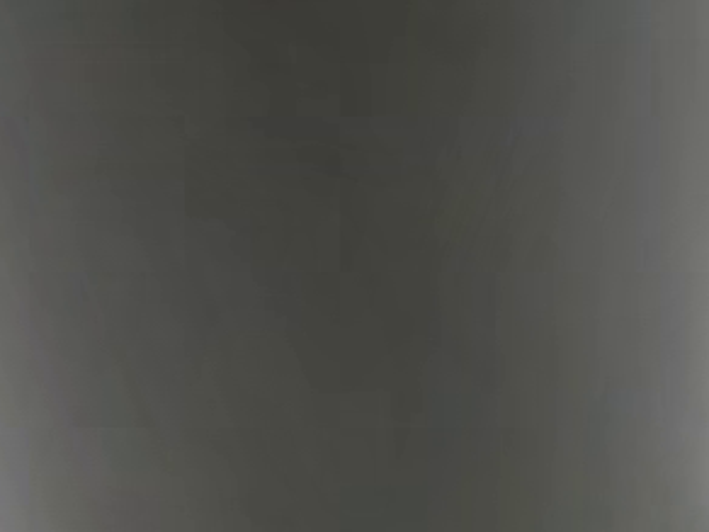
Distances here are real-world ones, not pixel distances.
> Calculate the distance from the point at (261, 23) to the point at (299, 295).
They're about 0.5 in apart.
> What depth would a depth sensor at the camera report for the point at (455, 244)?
Roughly 1.9 in from the viewpoint.
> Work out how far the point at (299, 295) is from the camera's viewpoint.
That's 1.9 in.
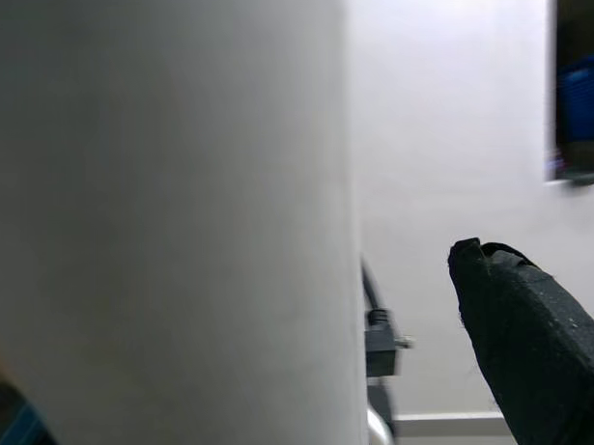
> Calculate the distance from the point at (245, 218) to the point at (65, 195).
They're about 1.2 in apart.
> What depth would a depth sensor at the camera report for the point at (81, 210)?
Roughly 2.6 in from the viewpoint.
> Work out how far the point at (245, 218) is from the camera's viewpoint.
That's 2.9 in.
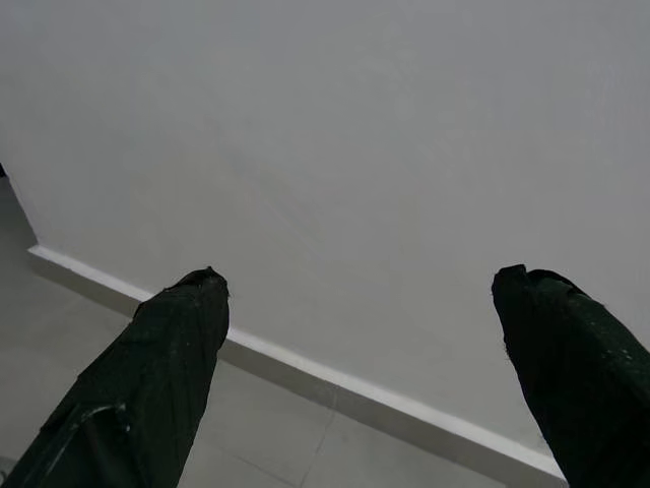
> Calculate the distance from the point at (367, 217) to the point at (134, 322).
They're about 15.3 in apart.
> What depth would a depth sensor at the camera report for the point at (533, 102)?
Roughly 12.8 in from the viewpoint.
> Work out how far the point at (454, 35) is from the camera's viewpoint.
That's 12.6 in.
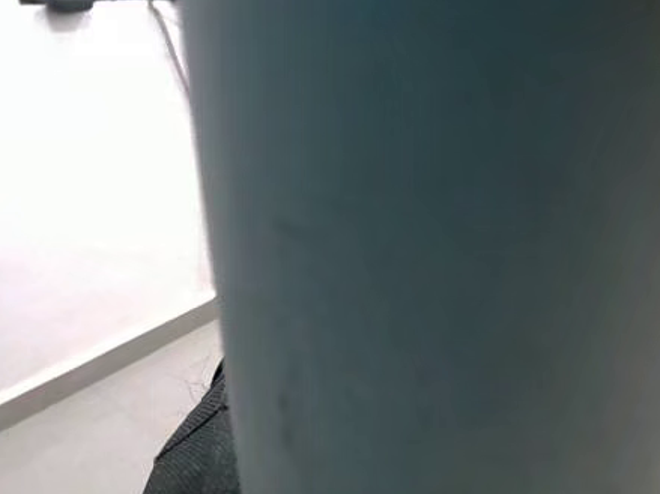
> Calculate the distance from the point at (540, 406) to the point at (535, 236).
They're about 0.6 in apart.
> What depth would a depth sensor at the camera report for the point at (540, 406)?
Roughly 1.9 in from the viewpoint.
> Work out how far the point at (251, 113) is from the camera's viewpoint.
That's 1.9 in.
